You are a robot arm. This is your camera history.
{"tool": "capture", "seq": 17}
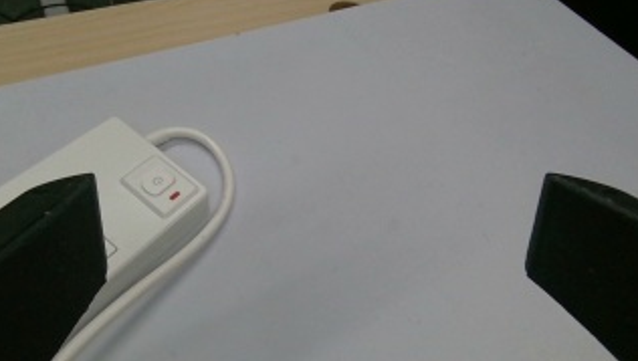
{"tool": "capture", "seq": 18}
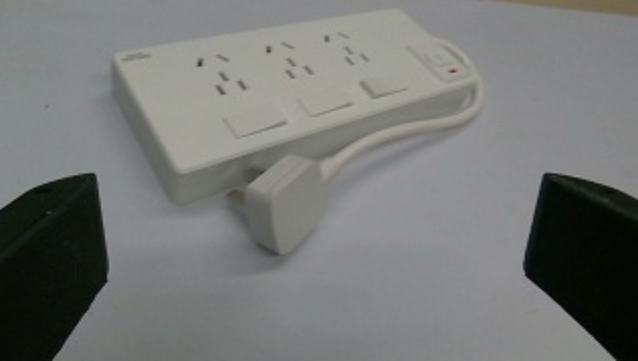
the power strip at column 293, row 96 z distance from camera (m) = 0.24
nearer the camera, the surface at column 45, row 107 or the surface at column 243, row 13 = surface at column 45, row 107
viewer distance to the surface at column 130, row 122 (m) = 0.22
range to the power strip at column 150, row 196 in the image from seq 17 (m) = 0.24
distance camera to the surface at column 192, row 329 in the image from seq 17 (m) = 0.23
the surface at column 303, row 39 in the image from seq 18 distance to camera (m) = 0.27
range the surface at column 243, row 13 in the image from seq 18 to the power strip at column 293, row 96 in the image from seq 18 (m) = 0.12
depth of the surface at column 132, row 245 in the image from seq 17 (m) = 0.23
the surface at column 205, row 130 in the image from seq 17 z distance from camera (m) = 0.31
